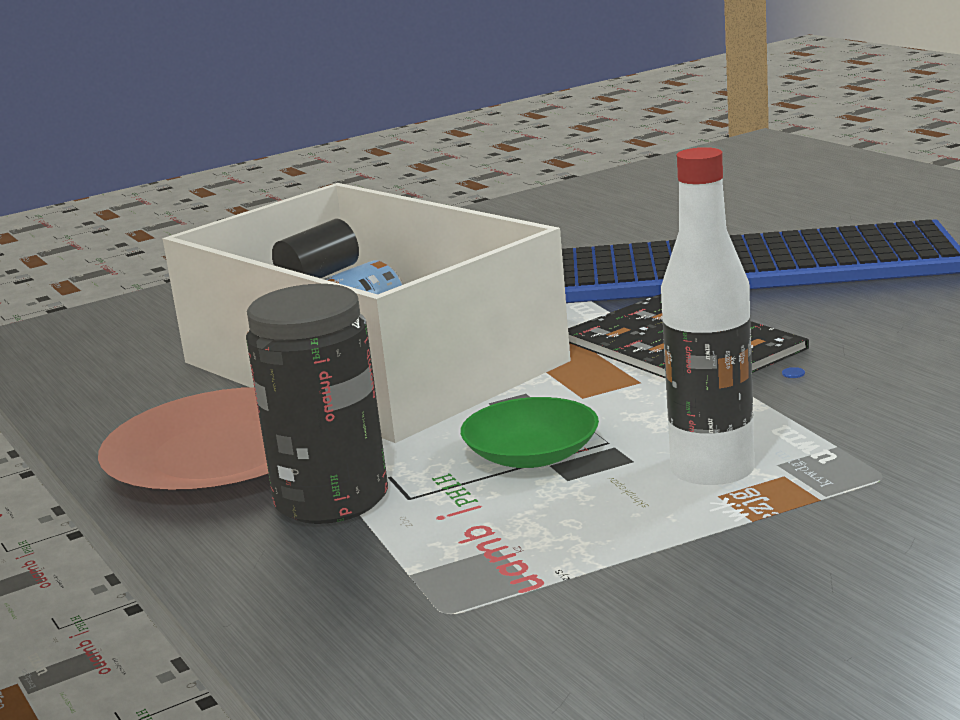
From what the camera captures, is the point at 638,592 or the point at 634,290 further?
the point at 634,290

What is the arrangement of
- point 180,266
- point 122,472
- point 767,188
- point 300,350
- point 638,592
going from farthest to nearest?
point 767,188 > point 180,266 > point 122,472 > point 300,350 > point 638,592

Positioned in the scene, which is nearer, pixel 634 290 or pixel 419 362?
pixel 419 362

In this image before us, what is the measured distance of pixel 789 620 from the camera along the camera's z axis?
870 millimetres

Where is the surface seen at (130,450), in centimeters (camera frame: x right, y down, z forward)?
(-27.5, 7.1, 116.2)

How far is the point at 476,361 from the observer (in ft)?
3.92

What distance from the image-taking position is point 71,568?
2.87 metres

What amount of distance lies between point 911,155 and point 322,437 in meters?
4.38

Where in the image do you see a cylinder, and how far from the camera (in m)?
(318, 249), 1.306 m

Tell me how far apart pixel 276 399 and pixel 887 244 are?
69.5 cm

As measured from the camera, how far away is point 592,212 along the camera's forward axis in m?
1.68

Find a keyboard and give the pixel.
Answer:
(772,259)

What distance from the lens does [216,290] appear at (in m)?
1.28

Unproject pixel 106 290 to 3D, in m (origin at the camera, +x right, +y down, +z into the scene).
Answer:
(-1.137, -0.212, 4.495)

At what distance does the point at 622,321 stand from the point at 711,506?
0.35 meters

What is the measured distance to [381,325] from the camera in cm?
111.7

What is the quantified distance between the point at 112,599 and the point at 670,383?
194.7cm

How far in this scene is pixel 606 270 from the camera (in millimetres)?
1437

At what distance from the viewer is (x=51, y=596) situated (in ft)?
9.11
